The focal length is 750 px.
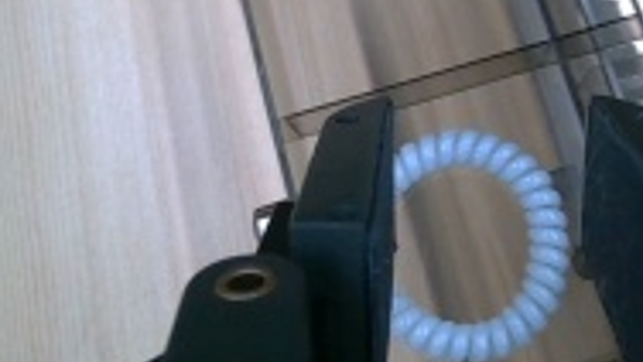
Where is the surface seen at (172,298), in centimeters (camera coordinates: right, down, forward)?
(-4.7, 3.8, 25.8)

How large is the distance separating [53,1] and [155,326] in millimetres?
126

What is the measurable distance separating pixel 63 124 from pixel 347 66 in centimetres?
10.2

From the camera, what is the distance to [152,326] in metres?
0.257

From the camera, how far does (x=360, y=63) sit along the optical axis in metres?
0.265

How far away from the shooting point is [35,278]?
265 mm

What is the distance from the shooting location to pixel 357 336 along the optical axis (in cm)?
7.8

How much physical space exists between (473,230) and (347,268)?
0.588 ft

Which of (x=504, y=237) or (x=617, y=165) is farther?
(x=504, y=237)

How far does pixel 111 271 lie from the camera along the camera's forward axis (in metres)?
0.262

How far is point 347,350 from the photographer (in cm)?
7.8

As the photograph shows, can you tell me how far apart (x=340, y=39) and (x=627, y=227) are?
0.195 metres

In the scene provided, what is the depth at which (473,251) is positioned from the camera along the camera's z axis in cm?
24.6

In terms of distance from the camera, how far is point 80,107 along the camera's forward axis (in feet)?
0.906

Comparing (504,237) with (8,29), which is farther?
(8,29)

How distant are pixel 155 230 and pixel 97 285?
25 mm

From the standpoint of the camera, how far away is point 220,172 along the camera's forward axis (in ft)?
0.867

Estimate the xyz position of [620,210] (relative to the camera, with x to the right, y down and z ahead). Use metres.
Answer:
(0.036, 0.004, 0.086)

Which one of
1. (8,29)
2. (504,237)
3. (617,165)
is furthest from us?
(8,29)

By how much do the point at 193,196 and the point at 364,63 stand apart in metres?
0.075

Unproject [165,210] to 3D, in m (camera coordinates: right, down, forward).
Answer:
(-0.051, 0.009, 0.264)

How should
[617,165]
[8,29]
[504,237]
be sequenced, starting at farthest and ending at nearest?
[8,29] > [504,237] > [617,165]
